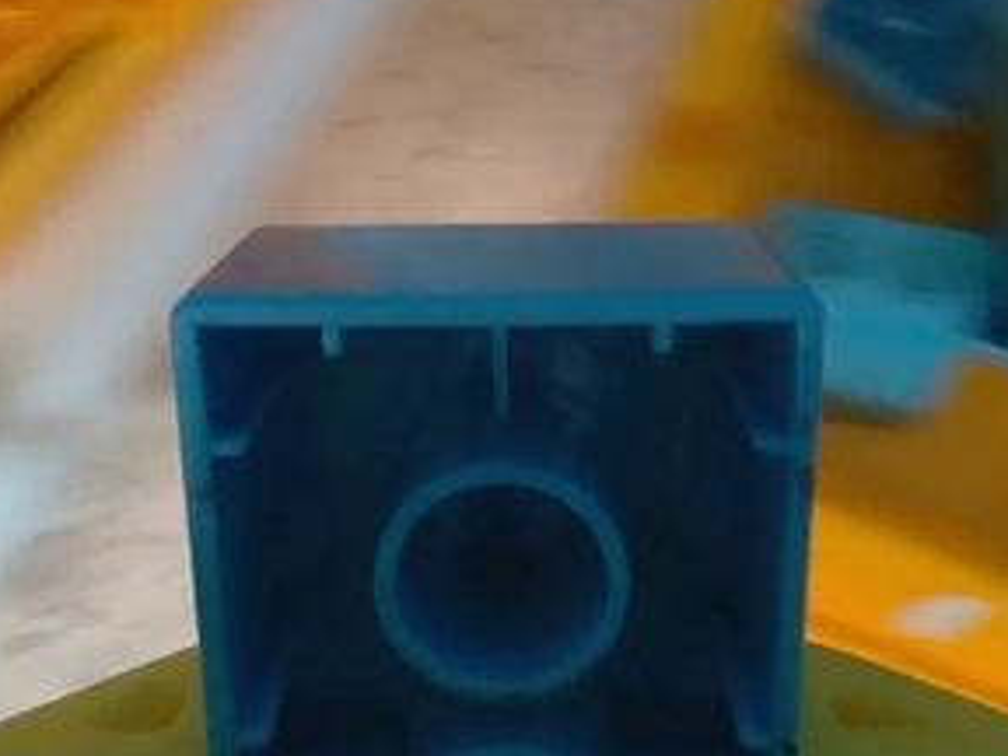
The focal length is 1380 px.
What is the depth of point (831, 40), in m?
0.22
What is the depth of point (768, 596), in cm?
6.5
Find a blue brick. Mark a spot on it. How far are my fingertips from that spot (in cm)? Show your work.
Where the fingertips would meet: pixel (512, 722), depth ≈ 9.3 cm
Blue brick: pixel (498, 463), depth ≈ 6.5 cm
Ahead = object depth − fingertip depth = 6.5 − 9.3 = -2.8 cm
Right of the fingertips ≈ -0.1 cm
Down from the fingertips ≈ -2.3 cm
Straight-line distance = √(ahead² + right² + down²) = √((-2.8)² + (-0.1)² + (-2.3)²) = 3.6 cm
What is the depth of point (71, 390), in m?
0.16
